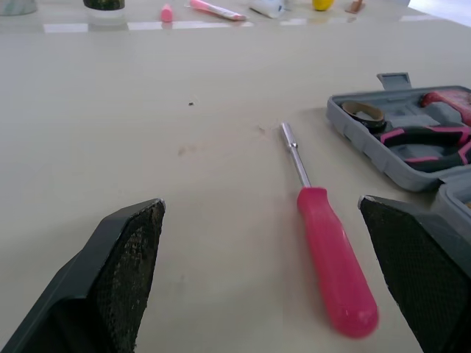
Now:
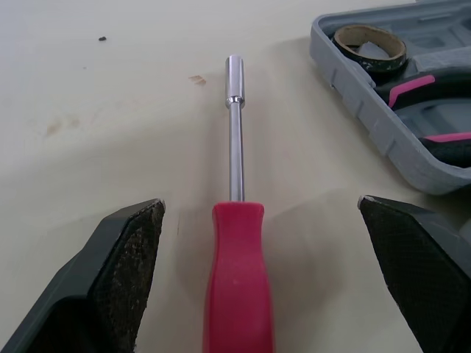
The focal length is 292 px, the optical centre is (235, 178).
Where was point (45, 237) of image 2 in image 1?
[194, 212]
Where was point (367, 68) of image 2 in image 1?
[365, 125]
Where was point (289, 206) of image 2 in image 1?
[333, 199]
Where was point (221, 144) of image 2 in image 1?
[284, 166]
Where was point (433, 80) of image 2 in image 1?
[403, 132]
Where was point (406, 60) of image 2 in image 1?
[385, 122]
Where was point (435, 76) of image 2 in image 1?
[404, 130]
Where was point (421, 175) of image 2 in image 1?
[405, 179]
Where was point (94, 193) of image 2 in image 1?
[215, 191]
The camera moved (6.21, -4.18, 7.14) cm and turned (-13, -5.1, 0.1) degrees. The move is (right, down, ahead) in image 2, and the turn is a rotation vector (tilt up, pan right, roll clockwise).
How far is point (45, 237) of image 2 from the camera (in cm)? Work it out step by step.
Match in image 1: (194, 212)
Lens distortion: small
With the camera's turn undone = (194, 212) rotated by (13, 5.1, -0.1) degrees = (220, 145)
Disparity in x = 220 − 45 = 175 px
Pixels from centre = 220 − 235 = -15 px
Depth = (focal length × move right − pixels from centre × move ahead) / disparity = (292 × 6.21 − (-15) × 7.14) / 175 = (1813.32 − (-107.1)) / 175 = 1920.42 / 175 = 11.0 cm
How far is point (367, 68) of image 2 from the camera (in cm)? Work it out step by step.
Match in image 1: (365, 125)
Lens distortion: small
With the camera's turn undone = (365, 125) rotated by (13, 5.1, -0.1) degrees = (409, 48)
Disparity in x = 409 − 367 = 42 px
Pixels from centre = 409 − 235 = 174 px
Depth = (focal length × move right − pixels from centre × move ahead) / disparity = (292 × 6.21 − 174 × 7.14) / 42 = (1813.32 − 1242.36) / 42 = 570.96 / 42 = 13.6 cm
